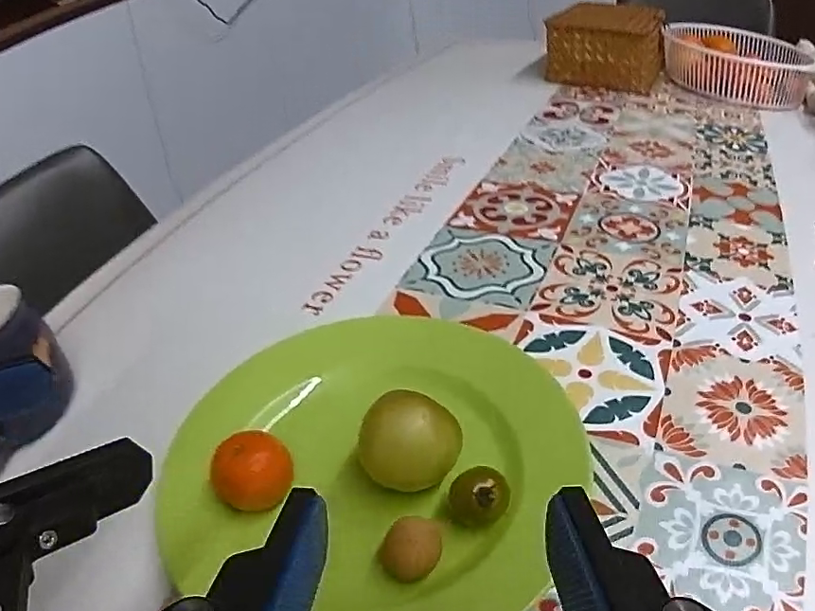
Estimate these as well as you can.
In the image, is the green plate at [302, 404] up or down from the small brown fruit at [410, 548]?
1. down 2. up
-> 2
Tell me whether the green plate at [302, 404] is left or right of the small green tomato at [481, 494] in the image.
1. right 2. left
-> 2
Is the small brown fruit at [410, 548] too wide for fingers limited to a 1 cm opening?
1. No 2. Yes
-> 2
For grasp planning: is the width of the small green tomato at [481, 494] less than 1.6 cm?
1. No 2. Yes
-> 1
